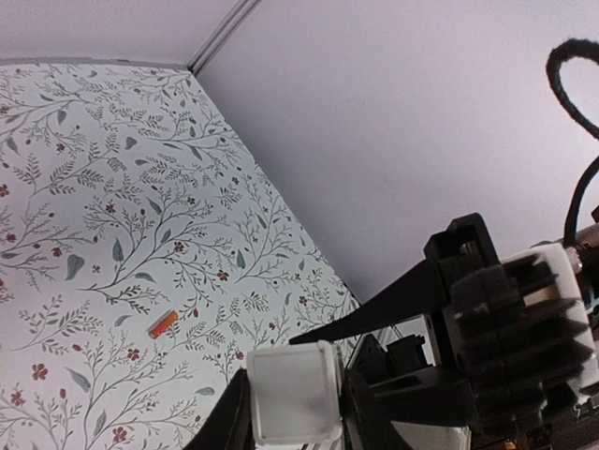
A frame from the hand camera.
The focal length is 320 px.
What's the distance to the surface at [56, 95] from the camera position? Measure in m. I'd say 0.36 m.
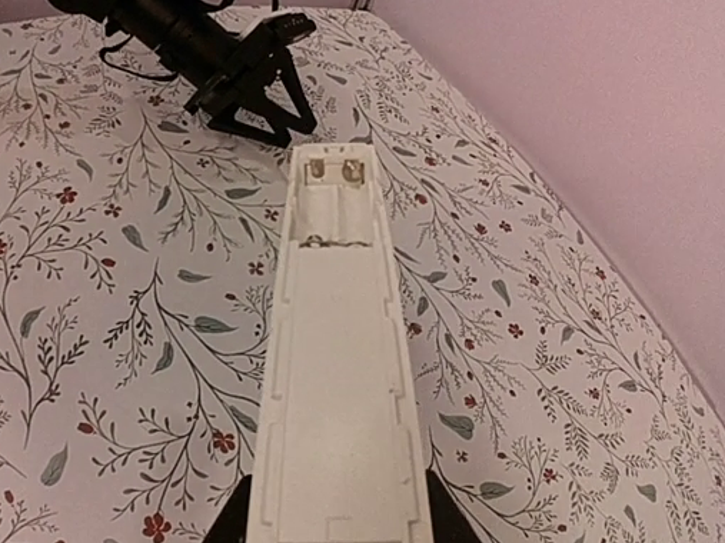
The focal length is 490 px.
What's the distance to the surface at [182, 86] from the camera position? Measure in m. I'd say 0.49 m.
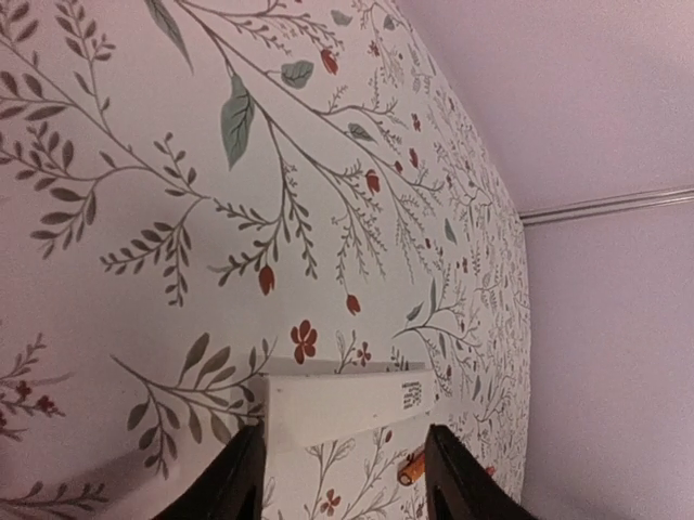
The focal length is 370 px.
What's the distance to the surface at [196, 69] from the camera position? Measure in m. I'd say 0.12 m.
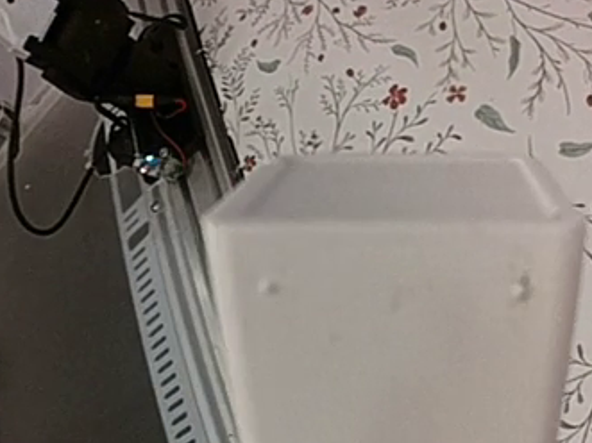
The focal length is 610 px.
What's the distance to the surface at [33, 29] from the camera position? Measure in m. I'd say 0.45 m.
